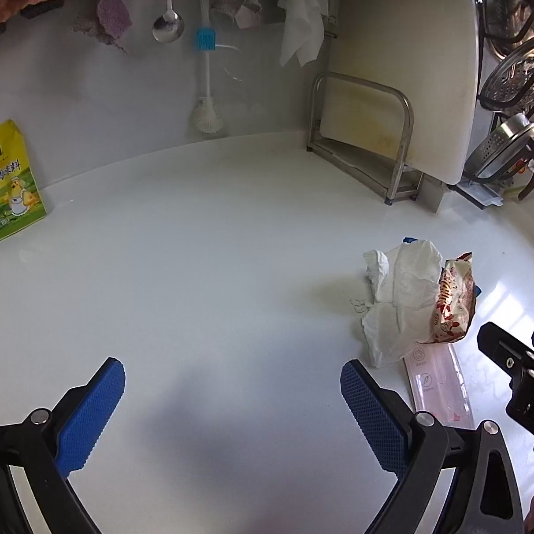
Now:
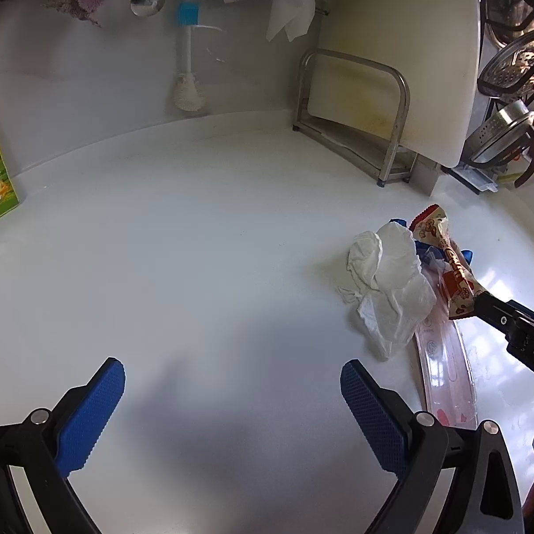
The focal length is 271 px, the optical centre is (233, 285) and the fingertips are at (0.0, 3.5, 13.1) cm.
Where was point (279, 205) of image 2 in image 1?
[290, 225]
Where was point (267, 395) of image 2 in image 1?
[272, 401]
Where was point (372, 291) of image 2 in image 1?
[377, 302]
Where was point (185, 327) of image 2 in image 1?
[195, 338]
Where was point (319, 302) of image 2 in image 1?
[326, 315]
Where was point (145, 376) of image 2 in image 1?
[154, 382]
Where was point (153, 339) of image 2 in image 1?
[163, 349]
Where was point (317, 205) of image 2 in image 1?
[327, 225]
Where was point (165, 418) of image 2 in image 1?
[173, 424]
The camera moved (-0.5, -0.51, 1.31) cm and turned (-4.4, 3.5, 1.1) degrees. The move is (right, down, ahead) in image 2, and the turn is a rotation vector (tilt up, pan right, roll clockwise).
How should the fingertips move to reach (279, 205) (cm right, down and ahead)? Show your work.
In image 1: (290, 225)
Lens distortion: small
With the camera's turn undone = (290, 225) rotated by (4.4, -3.5, -1.1) degrees = (273, 203)
Shift in x = 273 - 279 = -6 px, too small to triangulate
Depth by eye ≈ 27.5 cm
Right of the camera ≈ 4.8 cm
Down from the camera ≈ -8.4 cm
Offset = (right, down, depth) - fingertips = (4.8, -8.4, 27.5) - (0.0, 3.5, 13.1) = (4.8, -11.9, 14.4) cm
Between the fingers? no
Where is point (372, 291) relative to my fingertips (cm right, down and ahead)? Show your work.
In image 1: (377, 302)
Lens distortion: too large to triangulate
Depth by eye ≈ 19.2 cm
Right of the camera ≈ 10.9 cm
Down from the camera ≈ 0.5 cm
Offset = (right, down, depth) - fingertips = (10.9, 0.5, 19.2) - (0.0, 3.5, 13.1) = (10.9, -3.0, 6.1) cm
Between the fingers? no
